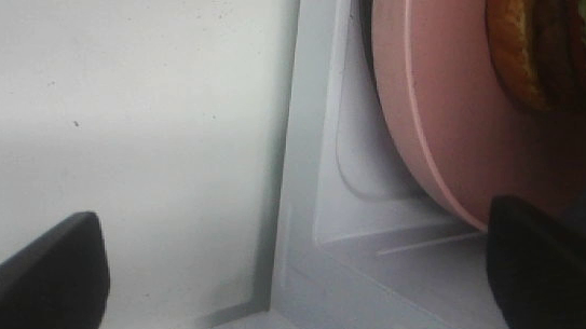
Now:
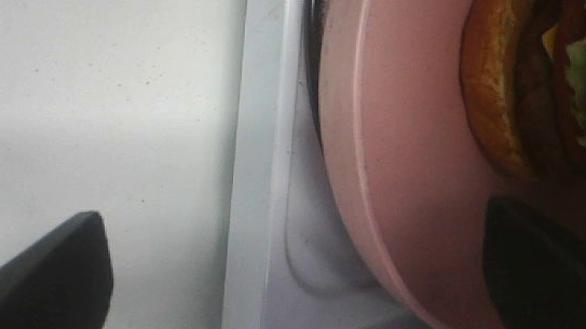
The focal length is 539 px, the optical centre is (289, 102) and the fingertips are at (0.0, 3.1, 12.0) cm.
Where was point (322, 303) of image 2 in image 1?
[367, 205]
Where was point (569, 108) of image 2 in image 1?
[580, 37]
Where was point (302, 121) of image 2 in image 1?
[352, 49]
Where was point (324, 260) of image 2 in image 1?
[368, 171]
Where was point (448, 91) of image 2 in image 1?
[476, 33]
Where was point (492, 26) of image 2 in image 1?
out of view
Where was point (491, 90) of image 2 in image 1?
[513, 26]
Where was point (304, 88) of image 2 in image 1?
[355, 21]
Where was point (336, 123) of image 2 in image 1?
[387, 38]
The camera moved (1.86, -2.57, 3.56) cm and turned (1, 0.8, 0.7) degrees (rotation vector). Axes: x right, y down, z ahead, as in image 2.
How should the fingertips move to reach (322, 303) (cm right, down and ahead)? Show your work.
Same point in image 1: (367, 205)
Lens distortion: small
Without the rotation = (367, 205) rotated by (-1, -0.8, -0.7) degrees = (361, 214)
Shift in y = 214 - 303 = -89 px
Pixels from centre = 214 - 102 = 112 px
Depth = (focal length * move down - pixels from centre * move ahead) / shift = (539 * (-2.57) - 112 * 3.56) / (-89) = (-1385.23 - 398.72) / (-89) = -1783.95 / (-89) = 20.0 cm
Right of the camera = (x - centre x) * depth / focal length = (322 - 289) * 20.0 / 539 = 1.2 cm
Down from the camera = (y - centre y) * depth / focal length = (303 - 102) * 20.0 / 539 = 7.5 cm
From the fingertips = (right, down, depth) - fingertips = (1.2, 7.5, 20.0) - (0.0, 3.1, 12.0) = (1.2, 4.4, 8.0) cm
Between the fingers? no
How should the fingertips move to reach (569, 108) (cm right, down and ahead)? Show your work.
Same point in image 1: (580, 37)
Lens distortion: small
Without the rotation = (580, 37) rotated by (-1, -0.8, -0.7) degrees = (569, 43)
Shift in y = 43 - 108 = -65 px
Pixels from centre = 43 - 102 = -59 px
Depth = (focal length * move down - pixels from centre * move ahead) / shift = (539 * (-2.57) - (-59) * 3.56) / (-65) = (-1385.23 - (-210.04)) / (-65) = -1175.19 / (-65) = 18.1 cm
Right of the camera ~ 9.2 cm
Down from the camera ~ 0.2 cm
From the fingertips = (right, down, depth) - fingertips = (9.2, 0.2, 18.1) - (0.0, 3.1, 12.0) = (9.2, -2.9, 6.1) cm
Between the fingers? no
